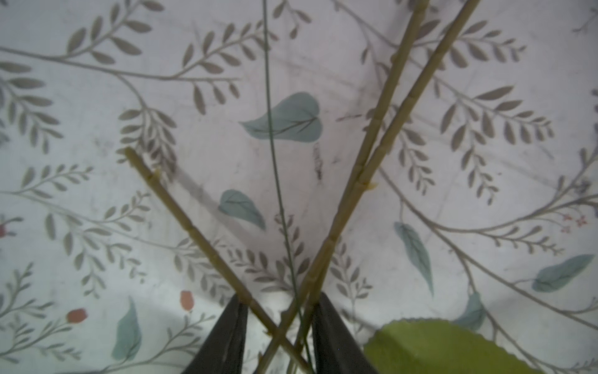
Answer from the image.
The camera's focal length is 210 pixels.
What's the distance to pixel (420, 145) from the camera position in metres? Tell me briefly. Estimated at 0.085 m.
What's the depth to pixel (153, 35) in metres? Answer in a sentence. It's roughly 0.075 m from the lens.
What distance is pixel (210, 196) from the camera at in metres? Answer in a sentence. It's about 0.085 m away.
Are the camera and pixel (154, 79) separated by more than 0.054 m? Write 1 for yes and 0 for no. 1
How far away from the viewer does pixel (208, 362) sit in metres? Tell me briefly. About 0.061 m.
